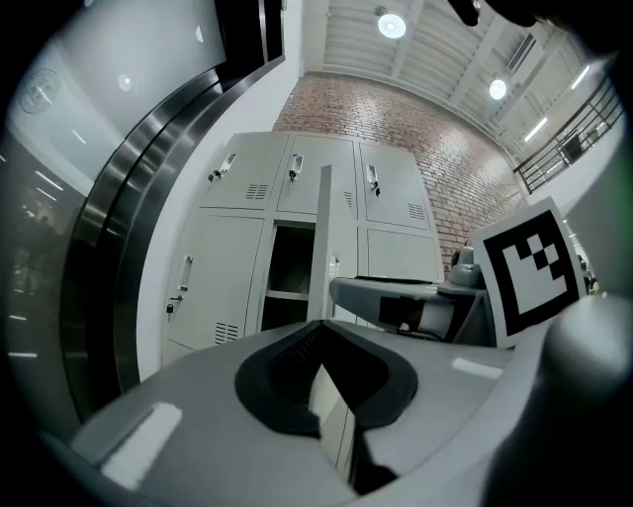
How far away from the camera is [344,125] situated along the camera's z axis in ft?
4.125

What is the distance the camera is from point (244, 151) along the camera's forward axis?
20.77 inches

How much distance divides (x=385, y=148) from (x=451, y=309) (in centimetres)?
78.5

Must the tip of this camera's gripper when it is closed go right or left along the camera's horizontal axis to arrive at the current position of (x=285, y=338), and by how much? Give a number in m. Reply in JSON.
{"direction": "left", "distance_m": 0.027}

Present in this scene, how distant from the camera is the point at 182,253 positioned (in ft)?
1.262

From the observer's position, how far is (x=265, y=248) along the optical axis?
0.412 m

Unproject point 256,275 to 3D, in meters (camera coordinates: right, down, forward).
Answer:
(-0.165, 0.066, 0.387)

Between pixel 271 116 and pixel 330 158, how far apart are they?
1.144 metres

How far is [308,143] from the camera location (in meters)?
0.557

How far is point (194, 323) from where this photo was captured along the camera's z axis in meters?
0.329

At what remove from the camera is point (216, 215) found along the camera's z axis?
0.432 metres

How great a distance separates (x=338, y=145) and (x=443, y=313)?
708mm

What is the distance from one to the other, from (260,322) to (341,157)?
641 mm

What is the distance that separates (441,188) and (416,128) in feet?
3.671

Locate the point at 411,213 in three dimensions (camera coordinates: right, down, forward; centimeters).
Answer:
(34.7, -14.0, 48.4)

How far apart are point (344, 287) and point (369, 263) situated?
31.7 cm

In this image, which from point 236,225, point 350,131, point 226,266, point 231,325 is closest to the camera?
point 231,325

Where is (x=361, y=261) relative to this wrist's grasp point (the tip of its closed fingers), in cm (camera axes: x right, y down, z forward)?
(11.9, -2.4, 30.8)

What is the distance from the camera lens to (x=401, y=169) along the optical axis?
0.551 m

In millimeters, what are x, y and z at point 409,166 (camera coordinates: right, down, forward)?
(425, -389, 565)

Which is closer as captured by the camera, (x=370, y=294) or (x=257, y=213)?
(x=370, y=294)

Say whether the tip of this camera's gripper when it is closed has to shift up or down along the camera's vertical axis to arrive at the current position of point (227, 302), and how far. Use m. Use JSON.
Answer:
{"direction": "down", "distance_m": 0.085}

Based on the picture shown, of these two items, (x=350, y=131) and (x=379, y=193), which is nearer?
(x=379, y=193)

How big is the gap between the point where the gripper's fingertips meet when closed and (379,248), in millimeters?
377

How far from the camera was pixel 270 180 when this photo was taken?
0.484 m

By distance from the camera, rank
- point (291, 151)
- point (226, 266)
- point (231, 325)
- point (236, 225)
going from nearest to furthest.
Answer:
1. point (231, 325)
2. point (226, 266)
3. point (236, 225)
4. point (291, 151)

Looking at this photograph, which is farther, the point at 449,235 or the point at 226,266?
the point at 449,235
